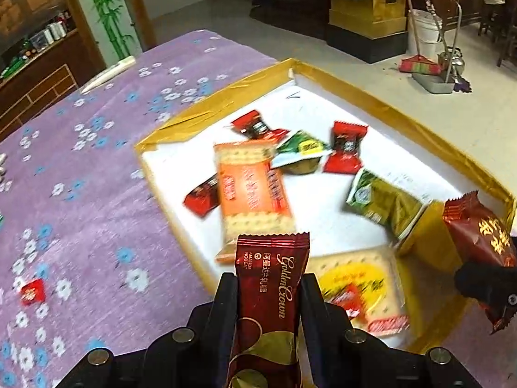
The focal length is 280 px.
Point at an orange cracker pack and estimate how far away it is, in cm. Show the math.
Location: (250, 193)
Edge pixels: (219, 202), (288, 200)
Span in pixels = √((288 - 219)² + (202 - 200)²) = 69 px
Actual span ≈ 5.7 cm
Depth = focal length × actual span / span in pixels = 280 × 5.7 / 69 = 23.1 cm
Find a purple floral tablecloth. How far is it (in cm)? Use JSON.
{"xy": [85, 189], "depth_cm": 31.8}
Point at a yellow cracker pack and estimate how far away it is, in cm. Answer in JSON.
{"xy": [363, 290], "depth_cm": 18.2}
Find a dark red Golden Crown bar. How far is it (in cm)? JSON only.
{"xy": [268, 323], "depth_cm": 11.0}
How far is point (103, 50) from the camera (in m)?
1.005
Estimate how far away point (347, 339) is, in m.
0.076
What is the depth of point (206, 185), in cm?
26.7
